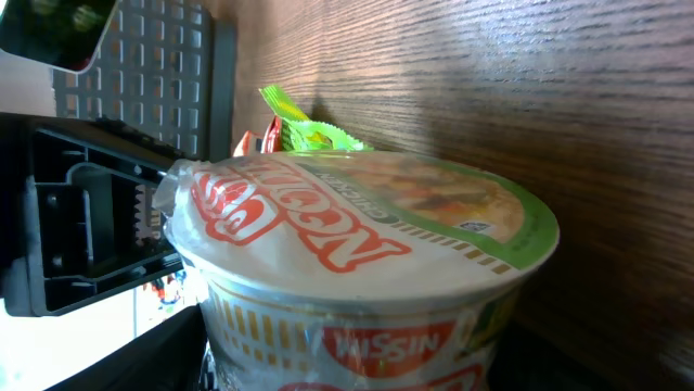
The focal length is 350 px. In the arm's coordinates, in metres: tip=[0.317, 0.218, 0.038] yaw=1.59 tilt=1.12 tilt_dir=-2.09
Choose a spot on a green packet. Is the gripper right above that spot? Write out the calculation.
Green packet: at (309, 135)
Going straight down, the gripper lands at: (475, 300)
Offset right in the picture ≈ -0.092 m
Offset up in the picture ≈ 0.072 m
Picture right, in the arm's axes = (cos(yaw), sin(yaw)) = (cos(1.59), sin(1.59)) = (-0.019, 1.000)
Picture up, in the arm's axes = (-sin(yaw), cos(yaw)) = (-1.000, -0.019)
Move = offset right · picture right + offset up · picture up = -0.092 · (-0.019, 1.000) + 0.072 · (-1.000, -0.019) = (-0.070, -0.093) m
Target = tip + move = (0.317, 0.218) + (-0.070, -0.093) = (0.247, 0.125) m
Length of the move = √((-0.070)² + (-0.093)²) = 0.116 m
Lined up (within 0.02 m)? 0.116 ≥ 0.02, so no
